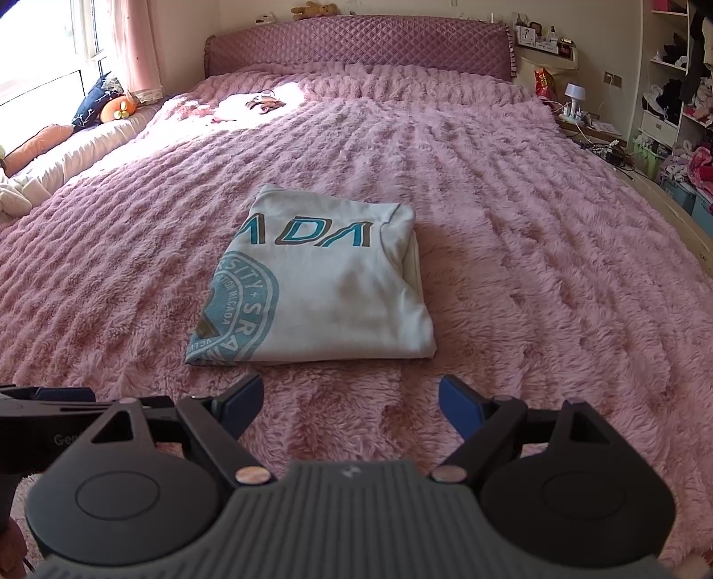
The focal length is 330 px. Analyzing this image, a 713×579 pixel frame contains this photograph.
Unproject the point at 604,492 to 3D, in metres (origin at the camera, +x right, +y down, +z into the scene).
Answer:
(0.048, 0.037, 0.042)

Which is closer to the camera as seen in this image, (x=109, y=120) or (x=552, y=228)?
(x=552, y=228)

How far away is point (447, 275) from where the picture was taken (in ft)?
1.286

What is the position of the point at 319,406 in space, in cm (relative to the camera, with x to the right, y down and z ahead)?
(-2.8, 9.3, 27.9)

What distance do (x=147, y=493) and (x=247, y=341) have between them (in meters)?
0.273

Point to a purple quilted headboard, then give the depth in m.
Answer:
[357, 49], 1.644 m

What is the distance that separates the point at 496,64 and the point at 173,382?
7.291 ft

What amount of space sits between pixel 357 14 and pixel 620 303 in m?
2.418

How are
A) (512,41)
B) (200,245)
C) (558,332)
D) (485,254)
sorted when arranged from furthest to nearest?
(512,41)
(200,245)
(485,254)
(558,332)

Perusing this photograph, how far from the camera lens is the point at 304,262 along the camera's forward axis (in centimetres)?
38.7

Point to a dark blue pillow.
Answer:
(93, 107)

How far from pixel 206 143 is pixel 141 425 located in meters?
1.132

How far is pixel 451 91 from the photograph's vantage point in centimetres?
137.6

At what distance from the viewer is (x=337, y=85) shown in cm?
147.2

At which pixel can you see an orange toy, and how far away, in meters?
[119,109], 1.208 meters

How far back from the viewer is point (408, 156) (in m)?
0.703

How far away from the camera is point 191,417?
0.077 m

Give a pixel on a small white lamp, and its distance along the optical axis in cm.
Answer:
(574, 95), 109.8 cm

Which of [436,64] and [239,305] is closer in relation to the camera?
[239,305]

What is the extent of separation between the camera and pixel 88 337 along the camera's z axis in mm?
335

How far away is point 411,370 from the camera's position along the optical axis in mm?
301
